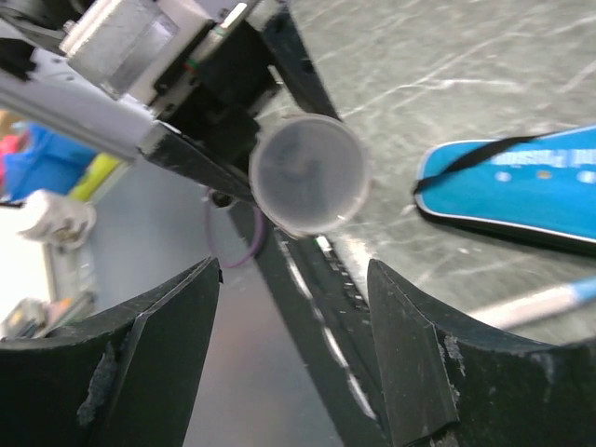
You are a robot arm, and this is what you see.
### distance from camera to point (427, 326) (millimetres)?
Roughly 80 mm.

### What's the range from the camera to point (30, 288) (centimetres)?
Roughly 230.6 cm.

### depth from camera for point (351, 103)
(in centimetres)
Roughly 57.4 cm.

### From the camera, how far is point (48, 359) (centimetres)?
Roughly 5.3 cm.

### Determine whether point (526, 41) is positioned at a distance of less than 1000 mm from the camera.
Yes.

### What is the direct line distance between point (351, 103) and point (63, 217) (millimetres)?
Roughly 673 mm.

